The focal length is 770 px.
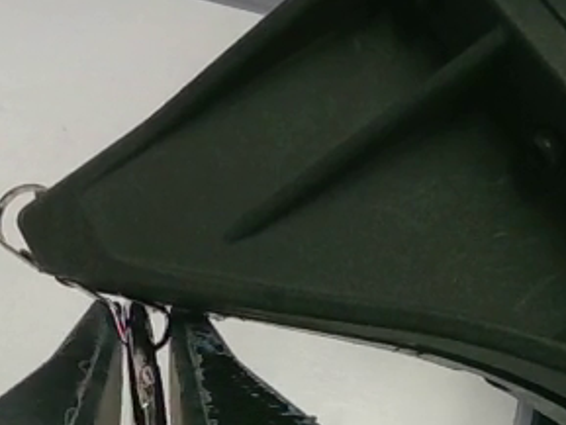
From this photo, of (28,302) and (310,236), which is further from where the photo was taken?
(28,302)

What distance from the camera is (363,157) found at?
0.12m

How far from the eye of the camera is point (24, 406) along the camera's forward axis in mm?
87

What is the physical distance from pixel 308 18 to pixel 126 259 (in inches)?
1.84

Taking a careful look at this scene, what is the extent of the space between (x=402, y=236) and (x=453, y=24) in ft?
0.11

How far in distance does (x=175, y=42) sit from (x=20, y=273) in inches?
10.44

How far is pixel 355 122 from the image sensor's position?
4.82 inches

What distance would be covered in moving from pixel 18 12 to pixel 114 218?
2.100 feet

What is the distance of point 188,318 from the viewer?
0.13 m

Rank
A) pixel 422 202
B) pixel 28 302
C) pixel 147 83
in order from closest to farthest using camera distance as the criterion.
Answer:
pixel 422 202 → pixel 28 302 → pixel 147 83

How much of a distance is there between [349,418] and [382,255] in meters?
0.40

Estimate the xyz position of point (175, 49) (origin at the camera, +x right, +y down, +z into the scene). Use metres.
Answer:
(-0.096, -0.144, 0.678)

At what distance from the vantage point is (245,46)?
0.393 feet

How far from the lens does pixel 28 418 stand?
83mm

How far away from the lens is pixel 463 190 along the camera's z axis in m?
0.12

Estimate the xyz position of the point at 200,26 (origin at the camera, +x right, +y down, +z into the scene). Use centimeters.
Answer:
(-7.6, -17.0, 69.9)

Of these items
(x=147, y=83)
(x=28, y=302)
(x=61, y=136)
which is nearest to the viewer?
(x=28, y=302)

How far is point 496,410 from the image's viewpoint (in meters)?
0.51

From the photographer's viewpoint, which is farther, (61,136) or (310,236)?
(61,136)

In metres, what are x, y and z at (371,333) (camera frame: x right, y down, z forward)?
(0.012, 0.018, 0.116)

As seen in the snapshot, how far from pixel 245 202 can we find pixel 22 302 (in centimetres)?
44.0

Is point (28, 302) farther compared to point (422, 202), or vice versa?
point (28, 302)

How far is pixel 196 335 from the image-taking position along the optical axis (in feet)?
0.39
